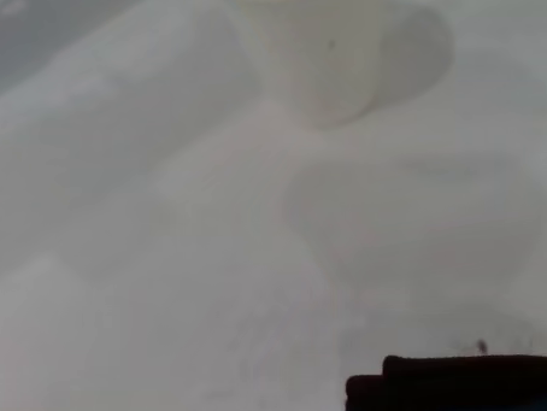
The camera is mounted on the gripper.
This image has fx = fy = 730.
Quick one: the spot at pixel 400,37 or the spot at pixel 500,244, which is farther out from the camera? Answer: the spot at pixel 400,37
distance from the spot at pixel 500,52 to the cup seen at 301,5? Don't use digits. Answer: eleven centimetres
Please report the distance between the lens and the cup seen at 301,5. Don't use digits. Answer: twenty-five centimetres
